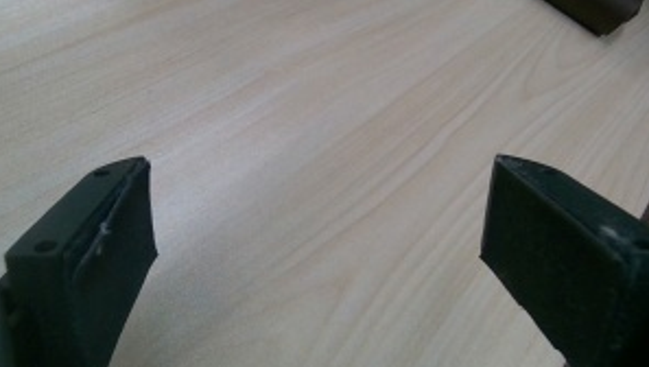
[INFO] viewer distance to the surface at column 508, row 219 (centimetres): 9.6
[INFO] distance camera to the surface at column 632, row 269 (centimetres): 6.9
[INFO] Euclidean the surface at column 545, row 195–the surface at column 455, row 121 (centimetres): 13.1
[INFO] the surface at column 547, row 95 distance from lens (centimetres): 24.6
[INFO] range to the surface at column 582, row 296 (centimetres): 7.8
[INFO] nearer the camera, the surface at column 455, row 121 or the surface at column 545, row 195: surface at column 545, row 195
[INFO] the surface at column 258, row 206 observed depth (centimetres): 15.7
